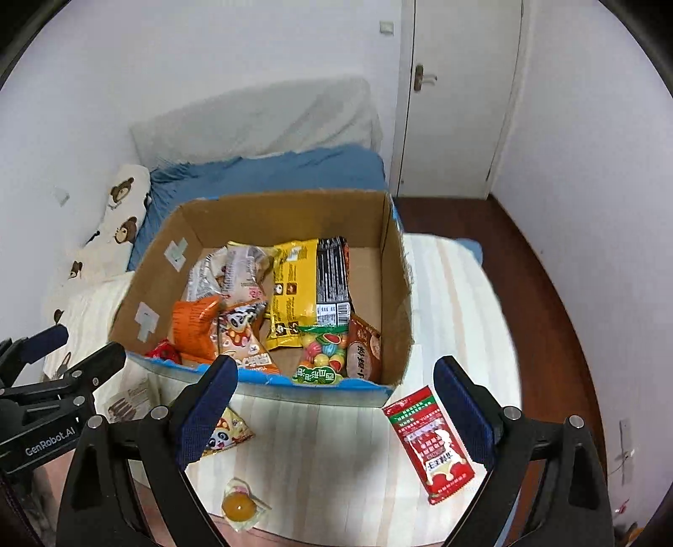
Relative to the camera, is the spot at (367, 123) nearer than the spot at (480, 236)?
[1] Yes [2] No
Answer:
1
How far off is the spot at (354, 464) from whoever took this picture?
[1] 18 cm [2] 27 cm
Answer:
2
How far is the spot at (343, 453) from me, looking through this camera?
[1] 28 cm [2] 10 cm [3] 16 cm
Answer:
1
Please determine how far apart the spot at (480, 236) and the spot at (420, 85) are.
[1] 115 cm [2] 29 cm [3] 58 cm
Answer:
1
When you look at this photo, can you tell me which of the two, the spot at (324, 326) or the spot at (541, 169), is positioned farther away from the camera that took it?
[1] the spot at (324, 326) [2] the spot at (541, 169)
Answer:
2
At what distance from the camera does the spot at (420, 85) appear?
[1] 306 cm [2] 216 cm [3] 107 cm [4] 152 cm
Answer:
3
